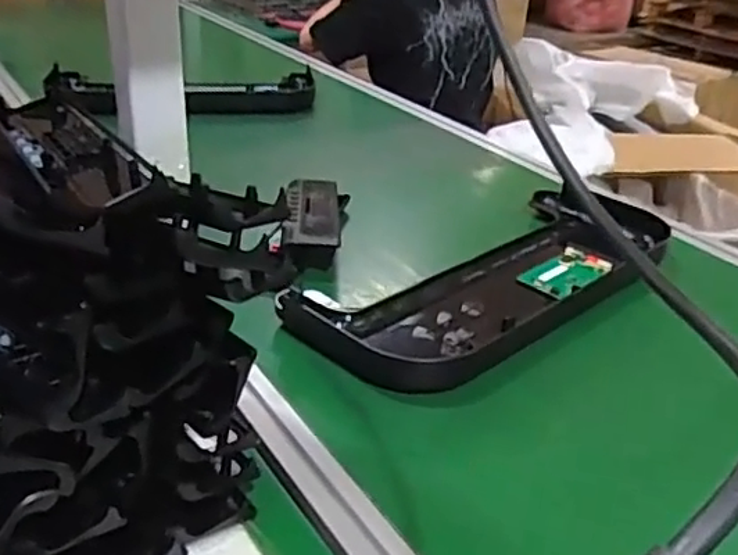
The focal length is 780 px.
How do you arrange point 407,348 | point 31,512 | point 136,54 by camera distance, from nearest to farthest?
1. point 31,512
2. point 136,54
3. point 407,348

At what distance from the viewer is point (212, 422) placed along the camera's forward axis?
54.1 cm

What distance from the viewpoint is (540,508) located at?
1.971 ft

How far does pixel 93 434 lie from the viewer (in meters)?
0.482

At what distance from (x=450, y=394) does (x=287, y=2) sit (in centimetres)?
191.9

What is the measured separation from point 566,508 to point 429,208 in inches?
39.33

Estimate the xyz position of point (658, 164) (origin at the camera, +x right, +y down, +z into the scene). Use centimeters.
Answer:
(80.3, -31.4, 216.9)

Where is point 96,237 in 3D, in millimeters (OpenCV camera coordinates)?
(-148, -21, 423)

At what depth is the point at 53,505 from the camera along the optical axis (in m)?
0.462

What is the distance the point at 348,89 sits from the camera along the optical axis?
4.955 feet

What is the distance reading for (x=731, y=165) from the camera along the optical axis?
2.212 metres

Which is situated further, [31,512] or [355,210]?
[355,210]

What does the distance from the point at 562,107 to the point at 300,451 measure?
1.644 meters

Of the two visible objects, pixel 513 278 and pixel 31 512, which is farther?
pixel 513 278

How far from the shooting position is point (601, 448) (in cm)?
63.3

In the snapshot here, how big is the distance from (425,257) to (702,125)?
136.6 cm

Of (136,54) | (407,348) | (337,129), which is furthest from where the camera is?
(337,129)

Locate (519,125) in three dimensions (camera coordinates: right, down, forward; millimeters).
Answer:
(381, -385, 1978)

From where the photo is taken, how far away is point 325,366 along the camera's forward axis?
73.9 centimetres

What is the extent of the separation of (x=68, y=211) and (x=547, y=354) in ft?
1.542

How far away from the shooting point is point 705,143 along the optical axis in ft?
7.330

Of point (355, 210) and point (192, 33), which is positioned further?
point (192, 33)

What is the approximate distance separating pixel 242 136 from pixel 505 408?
3.231ft
